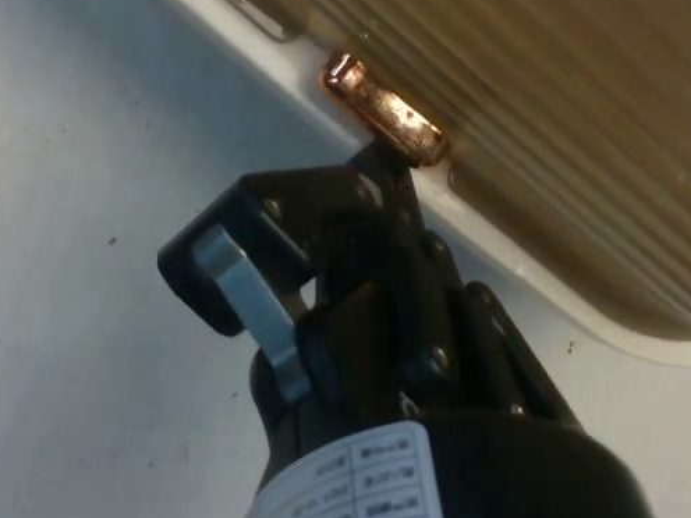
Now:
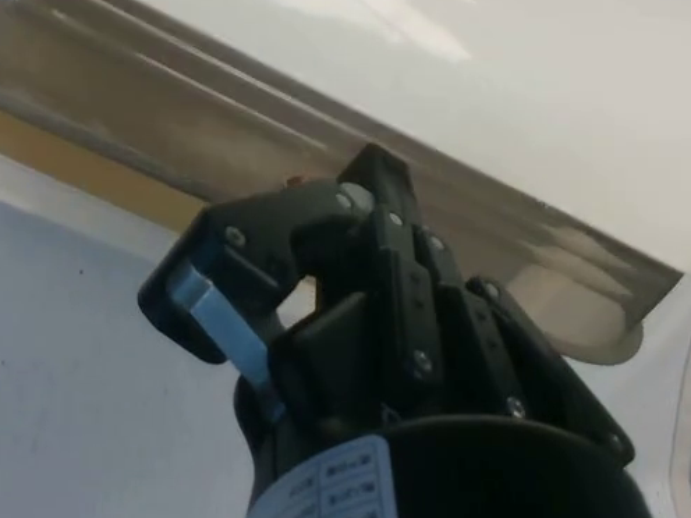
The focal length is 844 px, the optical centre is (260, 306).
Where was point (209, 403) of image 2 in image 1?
[244, 482]
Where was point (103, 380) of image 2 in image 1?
[103, 418]
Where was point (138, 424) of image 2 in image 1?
[136, 498]
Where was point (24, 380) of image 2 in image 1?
out of view
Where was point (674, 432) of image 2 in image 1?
out of view
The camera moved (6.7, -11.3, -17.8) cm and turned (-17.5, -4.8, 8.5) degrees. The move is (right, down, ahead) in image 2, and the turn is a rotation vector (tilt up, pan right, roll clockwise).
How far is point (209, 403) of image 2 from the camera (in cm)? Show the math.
Match in image 1: (244, 482)
Lens distortion: small
Without the rotation = (244, 482) rotated by (17.5, 4.8, -8.5) degrees = (322, 218)
Shift in y = 218 − 403 = -185 px
Pixels from centre = 218 − 306 = -88 px
Depth = (focal length × move down − pixels from centre × move ahead) ÷ shift = (844 × (-11.3) − (-88) × (-17.8)) ÷ (-185) = (-9537.2 − 1566.4) ÷ (-185) = -11103.6 ÷ (-185) = 60.0 cm
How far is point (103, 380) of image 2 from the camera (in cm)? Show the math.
Match in image 1: (103, 418)
Lens distortion: small
Without the rotation = (103, 418) rotated by (17.5, 4.8, -8.5) degrees = (174, 176)
Shift in y = 176 − 380 = -204 px
Pixels from centre = 176 − 306 = -130 px
Depth = (focal length × move down − pixels from centre × move ahead) ÷ shift = (844 × (-11.3) − (-130) × (-17.8)) ÷ (-204) = (-9537.2 − 2314) ÷ (-204) = -11851.2 ÷ (-204) = 58.1 cm
